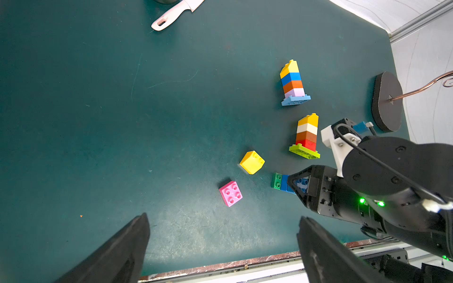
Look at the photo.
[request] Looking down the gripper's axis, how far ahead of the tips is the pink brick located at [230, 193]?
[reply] The pink brick located at [230, 193] is 150 millimeters ahead.
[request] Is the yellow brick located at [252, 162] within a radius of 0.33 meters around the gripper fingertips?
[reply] Yes
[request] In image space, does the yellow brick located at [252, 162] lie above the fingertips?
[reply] Yes.
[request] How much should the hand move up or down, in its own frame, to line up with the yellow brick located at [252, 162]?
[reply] The gripper's vertical error to the yellow brick located at [252, 162], expressed in its own frame, is 89 millimeters down.
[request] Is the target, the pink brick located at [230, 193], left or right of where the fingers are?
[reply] The pink brick located at [230, 193]? right.
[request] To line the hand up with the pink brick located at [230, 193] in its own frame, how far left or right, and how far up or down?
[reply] In the gripper frame, pointing the fingers straight at the pink brick located at [230, 193] calls for a shift of 11 millimeters right and 124 millimeters down.
